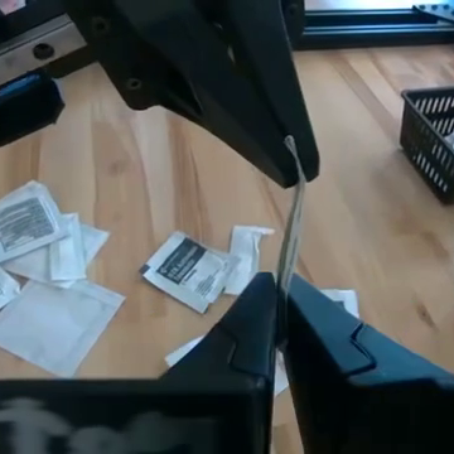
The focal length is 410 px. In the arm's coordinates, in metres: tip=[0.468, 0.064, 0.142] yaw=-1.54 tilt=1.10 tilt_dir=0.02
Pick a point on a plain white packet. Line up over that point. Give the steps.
Plain white packet: pixel (48, 327)
Going straight down, the gripper lands at: (258, 445)
Error right in the picture ≈ -0.130 m
Error up in the picture ≈ 0.064 m
Picture right, in the arm's axes = (cos(yaw), sin(yaw)) = (cos(-1.54), sin(-1.54)) = (0.031, -1.000)
Picture up, in the arm's axes = (-sin(yaw), cos(yaw)) = (1.000, 0.031)
Move = error right × picture right + error up × picture up = -0.130 × (0.031, -1.000) + 0.064 × (1.000, 0.031) = (0.060, 0.132) m
New position = tip + move = (0.468, 0.064) + (0.060, 0.132) = (0.528, 0.196) m
Distance to move = √(0.060² + 0.132²) = 0.145 m
Lined up before the move (within 0.02 m)? 0.145 ≥ 0.02, so no
